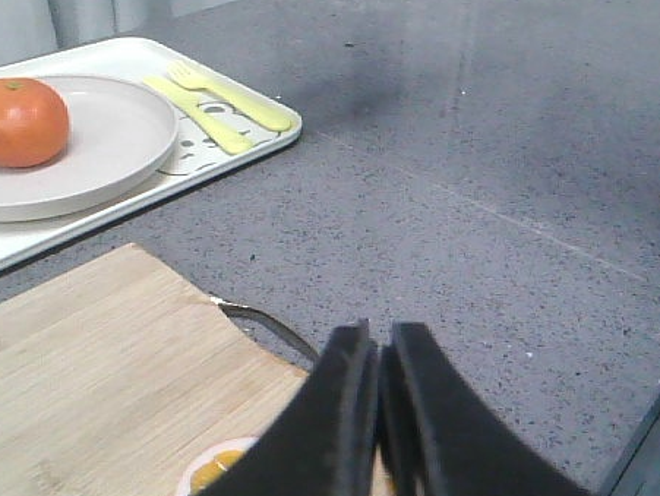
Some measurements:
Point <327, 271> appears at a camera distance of 46 cm.
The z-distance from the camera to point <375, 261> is 47 cm.
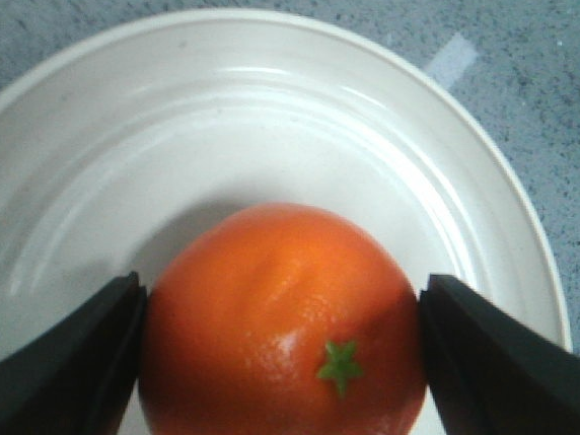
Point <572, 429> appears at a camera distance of 7 cm.
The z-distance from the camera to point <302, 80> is 17 cm.
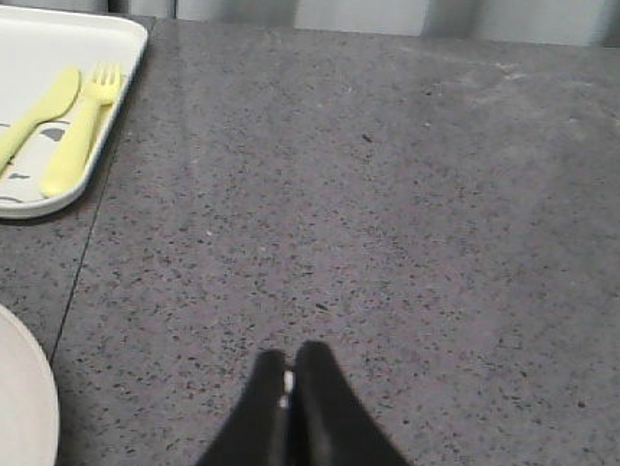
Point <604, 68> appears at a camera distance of 64 cm.
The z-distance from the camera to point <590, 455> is 31 cm.
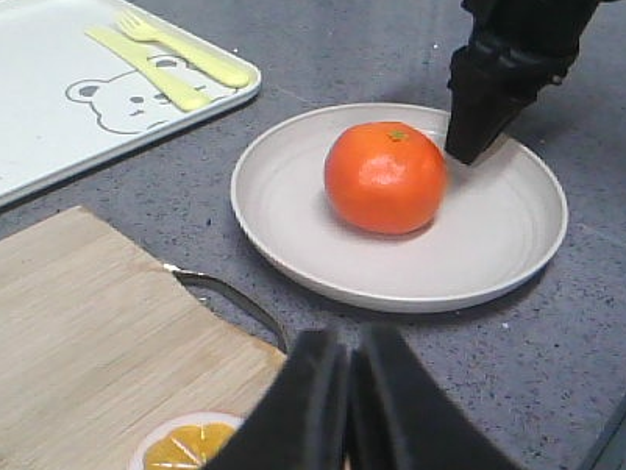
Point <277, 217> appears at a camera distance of 47 cm.
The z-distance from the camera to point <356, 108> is 53 cm.
